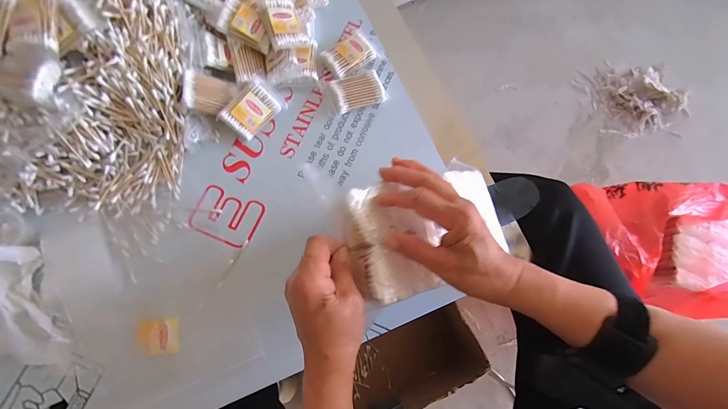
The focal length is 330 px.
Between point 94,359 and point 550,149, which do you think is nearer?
point 94,359

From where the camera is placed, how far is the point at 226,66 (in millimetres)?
488

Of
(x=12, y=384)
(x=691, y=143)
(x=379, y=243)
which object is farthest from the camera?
(x=691, y=143)

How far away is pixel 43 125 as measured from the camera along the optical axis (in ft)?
1.30

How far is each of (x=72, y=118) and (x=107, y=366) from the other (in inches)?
12.08

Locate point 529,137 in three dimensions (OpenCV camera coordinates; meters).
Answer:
(0.520, -0.211, 1.047)

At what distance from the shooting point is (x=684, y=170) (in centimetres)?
102.6

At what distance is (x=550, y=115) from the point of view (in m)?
1.06

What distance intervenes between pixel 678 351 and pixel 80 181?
653 mm

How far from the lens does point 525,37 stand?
3.981 feet

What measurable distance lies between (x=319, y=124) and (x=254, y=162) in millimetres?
113

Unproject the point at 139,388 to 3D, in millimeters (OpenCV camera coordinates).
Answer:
(-272, 224, 404)

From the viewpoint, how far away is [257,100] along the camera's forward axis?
0.48 metres

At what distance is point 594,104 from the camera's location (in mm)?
1065

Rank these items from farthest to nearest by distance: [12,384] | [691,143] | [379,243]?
[691,143] → [12,384] → [379,243]

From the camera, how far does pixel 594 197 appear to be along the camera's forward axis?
678 mm

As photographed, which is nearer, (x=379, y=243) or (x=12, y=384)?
(x=379, y=243)

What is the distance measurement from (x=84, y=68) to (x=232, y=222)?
0.855 ft

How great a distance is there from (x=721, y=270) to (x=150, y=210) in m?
0.96

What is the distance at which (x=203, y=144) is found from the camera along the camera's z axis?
482 mm

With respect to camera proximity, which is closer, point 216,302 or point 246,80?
point 216,302

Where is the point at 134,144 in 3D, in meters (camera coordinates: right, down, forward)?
(-0.321, -0.084, 0.465)

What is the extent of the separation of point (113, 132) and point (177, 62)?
0.13 metres
